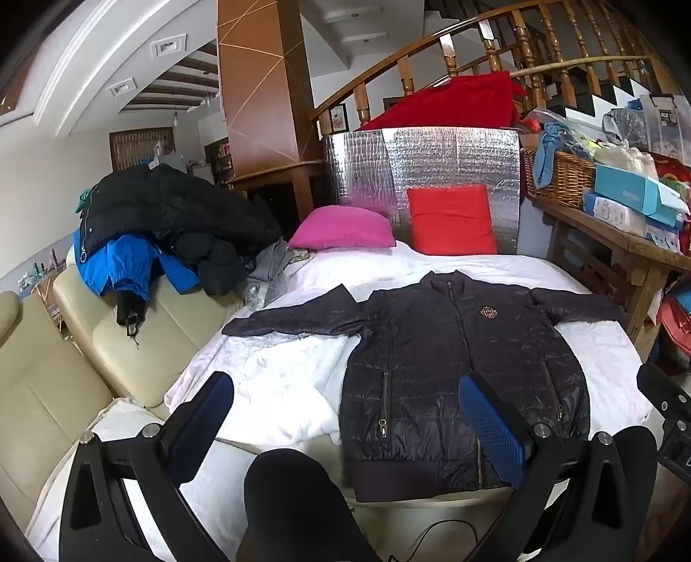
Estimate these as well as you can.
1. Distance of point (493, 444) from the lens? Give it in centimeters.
around 7.3 centimeters
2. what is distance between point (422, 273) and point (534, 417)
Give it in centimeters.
around 65.9 centimeters
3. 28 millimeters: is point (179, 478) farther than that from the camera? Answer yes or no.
yes
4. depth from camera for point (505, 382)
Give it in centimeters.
around 40.5 centimeters
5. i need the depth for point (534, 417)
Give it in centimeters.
around 32.8 centimeters
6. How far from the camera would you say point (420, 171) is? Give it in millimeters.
around 1183 millimeters
